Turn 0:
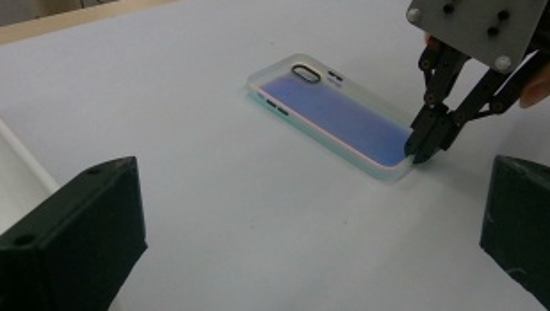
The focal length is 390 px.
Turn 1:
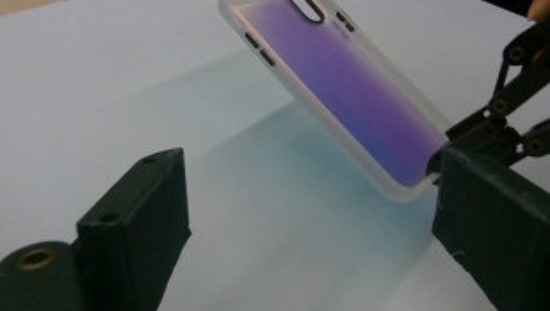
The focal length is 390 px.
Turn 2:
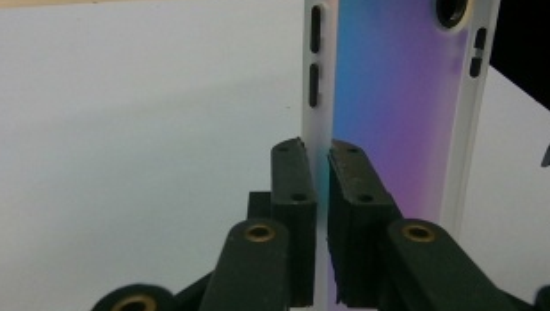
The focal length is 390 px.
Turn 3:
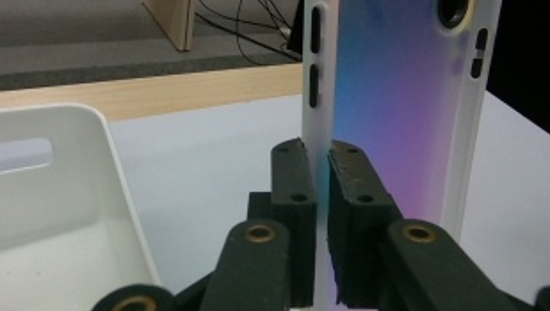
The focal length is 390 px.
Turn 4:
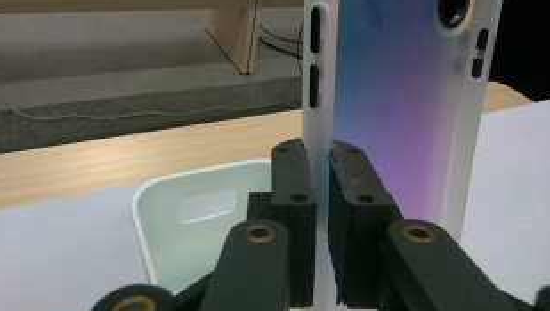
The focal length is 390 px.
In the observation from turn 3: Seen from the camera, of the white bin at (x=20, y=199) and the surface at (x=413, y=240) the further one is the white bin at (x=20, y=199).
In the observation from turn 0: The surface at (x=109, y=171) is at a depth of 8.4 cm.
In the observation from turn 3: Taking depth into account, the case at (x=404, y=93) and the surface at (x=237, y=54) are 181.7 cm apart.
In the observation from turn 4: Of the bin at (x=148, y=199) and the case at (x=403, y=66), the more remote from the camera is the bin.
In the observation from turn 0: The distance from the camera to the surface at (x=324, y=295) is 19.4 cm.
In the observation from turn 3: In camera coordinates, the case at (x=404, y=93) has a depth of 16.4 cm.
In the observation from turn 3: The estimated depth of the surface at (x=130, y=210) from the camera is 17.7 cm.
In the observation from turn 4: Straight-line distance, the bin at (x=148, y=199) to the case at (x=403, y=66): 15.5 cm.
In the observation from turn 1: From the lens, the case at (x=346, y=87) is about 21.8 cm away.
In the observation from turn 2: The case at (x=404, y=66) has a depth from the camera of 16.4 cm.
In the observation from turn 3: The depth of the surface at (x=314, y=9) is 9.4 cm.
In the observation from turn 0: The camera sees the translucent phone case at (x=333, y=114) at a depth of 31.6 cm.
